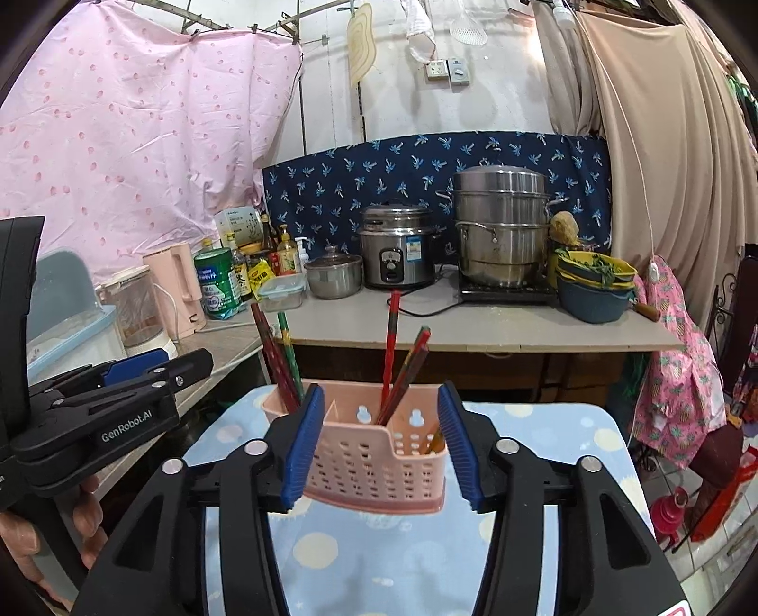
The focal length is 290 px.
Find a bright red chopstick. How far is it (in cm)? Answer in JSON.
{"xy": [396, 294], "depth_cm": 28.7}
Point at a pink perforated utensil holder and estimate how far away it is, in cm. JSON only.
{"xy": [367, 467], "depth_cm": 26.5}
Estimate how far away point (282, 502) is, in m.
0.063
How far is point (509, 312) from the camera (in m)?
0.713
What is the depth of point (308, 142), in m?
1.133
